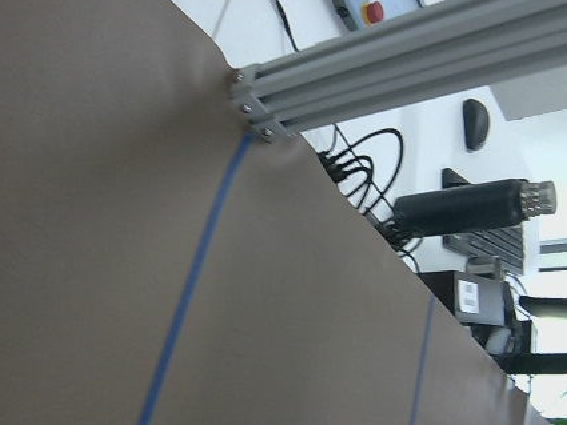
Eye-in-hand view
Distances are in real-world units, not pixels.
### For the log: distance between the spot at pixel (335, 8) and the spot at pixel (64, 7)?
568 millimetres.

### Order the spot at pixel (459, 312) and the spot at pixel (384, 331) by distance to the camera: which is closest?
The spot at pixel (384, 331).

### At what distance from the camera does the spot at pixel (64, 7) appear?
396 millimetres.

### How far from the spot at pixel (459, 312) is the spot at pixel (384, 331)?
323 millimetres.

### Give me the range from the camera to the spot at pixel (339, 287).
620 millimetres.

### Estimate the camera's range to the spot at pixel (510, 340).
1222 millimetres.

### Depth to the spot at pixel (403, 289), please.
734 millimetres.

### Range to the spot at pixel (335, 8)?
898 millimetres.

